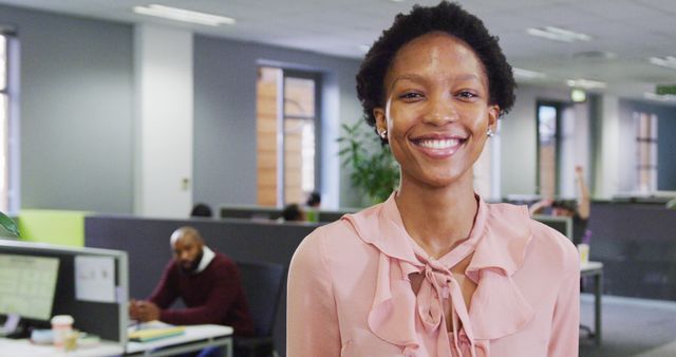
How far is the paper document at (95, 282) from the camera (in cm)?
374.0
